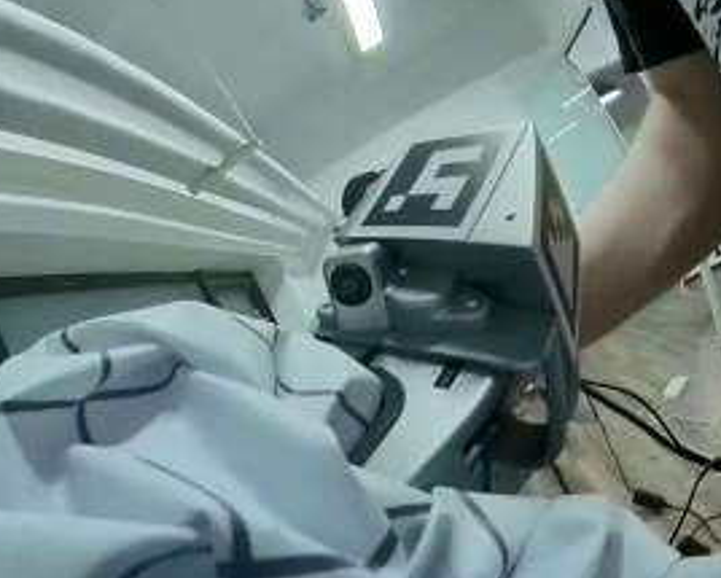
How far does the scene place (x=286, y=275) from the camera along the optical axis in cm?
346.1

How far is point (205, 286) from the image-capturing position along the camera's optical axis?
253.2cm

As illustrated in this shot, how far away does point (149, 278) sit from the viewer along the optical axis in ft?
6.67

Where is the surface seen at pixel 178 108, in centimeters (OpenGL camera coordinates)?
(-56.4, 65.9, -133.5)

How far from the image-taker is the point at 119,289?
5.823 ft

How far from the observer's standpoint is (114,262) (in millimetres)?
1630

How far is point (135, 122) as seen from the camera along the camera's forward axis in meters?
1.30

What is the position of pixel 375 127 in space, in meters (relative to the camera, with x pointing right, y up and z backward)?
(0.178, 1.357, -3.698)

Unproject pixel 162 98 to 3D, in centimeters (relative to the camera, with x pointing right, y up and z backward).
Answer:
(-57.1, 65.6, -122.4)

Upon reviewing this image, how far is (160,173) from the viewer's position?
5.267 feet

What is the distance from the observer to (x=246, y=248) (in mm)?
2868

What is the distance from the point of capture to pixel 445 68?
11.755 ft
